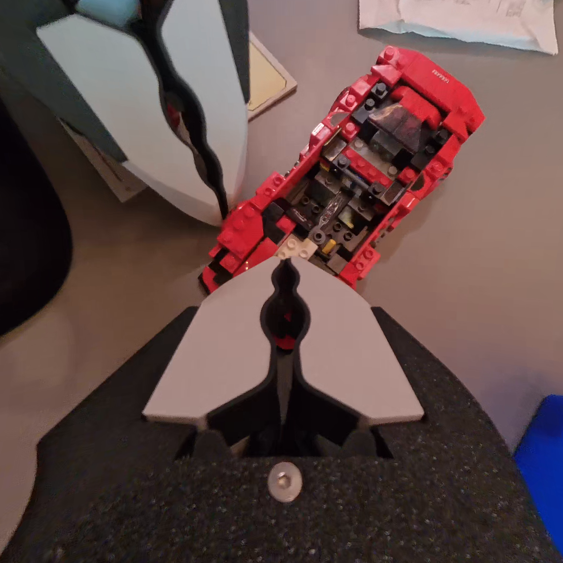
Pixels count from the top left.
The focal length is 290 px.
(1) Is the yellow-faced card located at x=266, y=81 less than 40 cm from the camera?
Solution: Yes
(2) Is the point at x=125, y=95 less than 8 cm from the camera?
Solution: No
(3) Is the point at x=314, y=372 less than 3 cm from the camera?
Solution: No
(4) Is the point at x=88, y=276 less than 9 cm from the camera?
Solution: No
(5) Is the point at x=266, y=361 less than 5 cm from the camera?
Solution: No
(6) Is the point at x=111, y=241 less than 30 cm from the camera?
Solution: Yes
